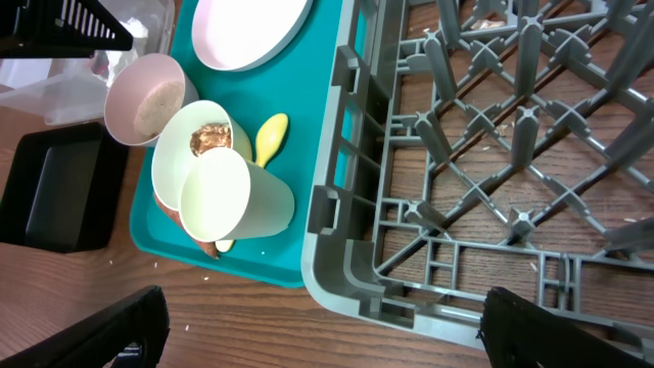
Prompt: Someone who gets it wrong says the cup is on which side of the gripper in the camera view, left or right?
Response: right

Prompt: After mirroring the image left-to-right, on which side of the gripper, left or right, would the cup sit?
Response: right

